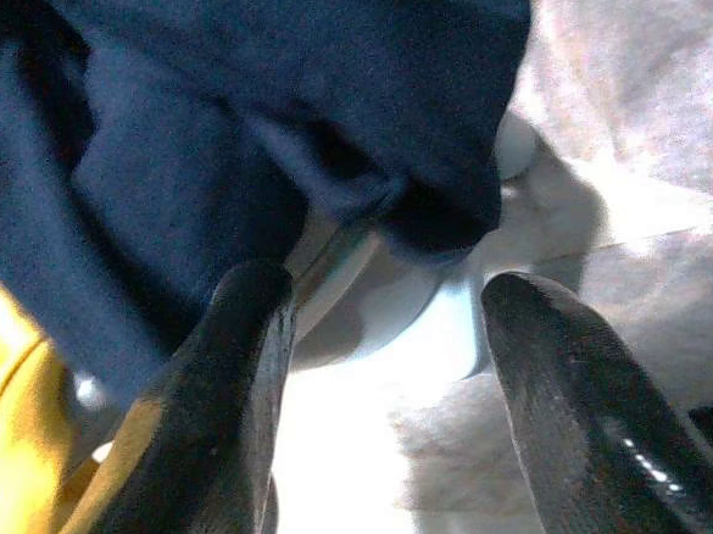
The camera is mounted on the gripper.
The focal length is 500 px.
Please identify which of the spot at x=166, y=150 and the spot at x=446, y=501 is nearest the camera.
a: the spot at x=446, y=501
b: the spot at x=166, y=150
b
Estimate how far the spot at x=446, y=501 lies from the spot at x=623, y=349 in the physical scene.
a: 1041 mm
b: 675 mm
b
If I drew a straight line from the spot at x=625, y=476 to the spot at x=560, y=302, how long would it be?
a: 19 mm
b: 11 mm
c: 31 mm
c
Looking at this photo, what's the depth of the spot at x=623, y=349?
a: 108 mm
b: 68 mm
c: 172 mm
b
